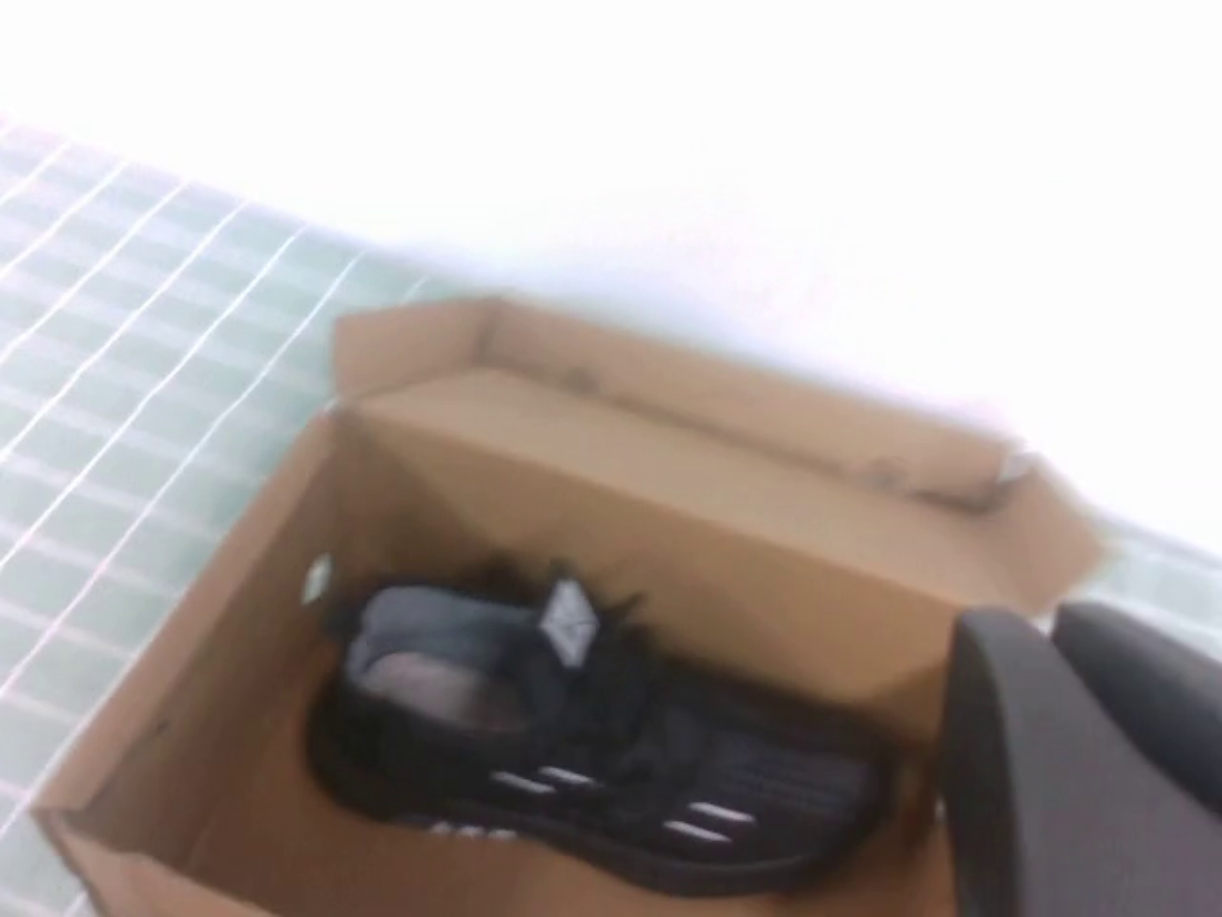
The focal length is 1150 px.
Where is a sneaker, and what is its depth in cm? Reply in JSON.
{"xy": [472, 715], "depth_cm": 60.0}
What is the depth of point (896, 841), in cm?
60.1
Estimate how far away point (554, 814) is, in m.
0.573
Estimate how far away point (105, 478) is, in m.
0.769
